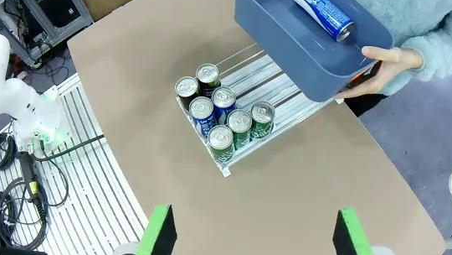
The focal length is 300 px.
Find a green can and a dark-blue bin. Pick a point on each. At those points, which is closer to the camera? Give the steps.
Green can: at (263, 111), depth ≈ 63.0 cm
Dark-blue bin: at (285, 34), depth ≈ 49.0 cm
Comparison: 49.0 < 63.0
Closer to the camera: dark-blue bin
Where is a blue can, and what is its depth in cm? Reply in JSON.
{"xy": [202, 107], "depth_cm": 62.8}
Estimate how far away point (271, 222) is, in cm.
68.4
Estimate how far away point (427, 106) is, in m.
1.791
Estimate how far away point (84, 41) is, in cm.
86.3
